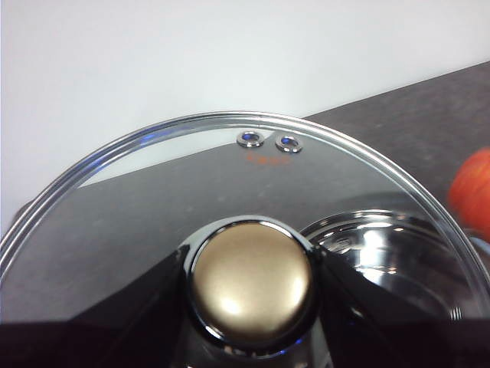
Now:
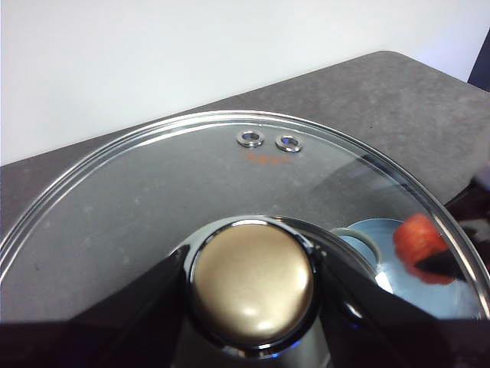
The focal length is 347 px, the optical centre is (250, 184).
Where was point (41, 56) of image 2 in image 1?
[195, 72]
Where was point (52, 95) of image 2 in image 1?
[200, 104]
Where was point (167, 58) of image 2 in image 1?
[295, 70]
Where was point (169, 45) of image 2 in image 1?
[297, 58]
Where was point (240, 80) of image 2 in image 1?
[362, 88]
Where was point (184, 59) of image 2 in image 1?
[310, 70]
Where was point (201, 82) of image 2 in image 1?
[324, 90]
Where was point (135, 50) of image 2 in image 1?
[268, 64]
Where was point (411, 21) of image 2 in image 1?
out of view
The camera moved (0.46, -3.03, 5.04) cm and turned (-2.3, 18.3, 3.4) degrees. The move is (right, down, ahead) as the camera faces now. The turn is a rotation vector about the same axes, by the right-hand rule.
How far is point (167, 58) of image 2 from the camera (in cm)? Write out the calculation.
Same point in image 1: (295, 70)
Lens distortion: small
Without the rotation = (295, 70) rotated by (2.3, -18.3, -3.4) degrees = (175, 53)
Disparity in x = 175 − 167 = 8 px, too small to triangulate
Depth ≈ 72.1 cm
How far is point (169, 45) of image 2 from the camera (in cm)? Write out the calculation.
Same point in image 1: (297, 58)
Lens distortion: small
Without the rotation = (297, 58) rotated by (2.3, -18.3, -3.4) degrees = (177, 41)
Disparity in x = 177 − 169 = 8 px, too small to triangulate
Depth ≈ 70.7 cm
